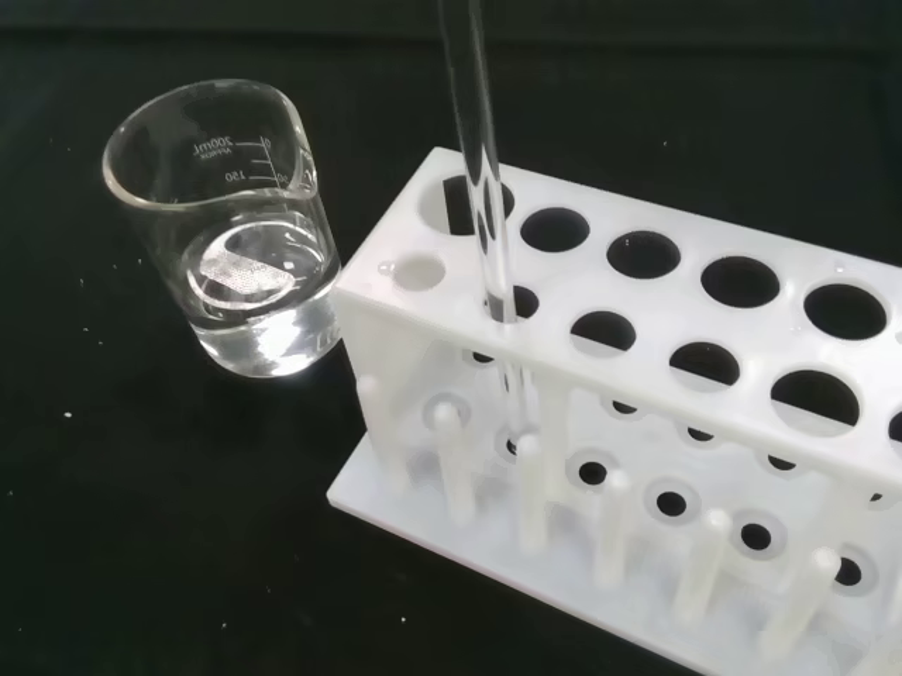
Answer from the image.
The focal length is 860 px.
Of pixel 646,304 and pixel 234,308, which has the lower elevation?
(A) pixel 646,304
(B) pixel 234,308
B

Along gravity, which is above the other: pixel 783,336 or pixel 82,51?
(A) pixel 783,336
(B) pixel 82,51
A

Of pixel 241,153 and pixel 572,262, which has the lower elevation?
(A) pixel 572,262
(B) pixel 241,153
B

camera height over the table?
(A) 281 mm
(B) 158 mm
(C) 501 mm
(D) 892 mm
A

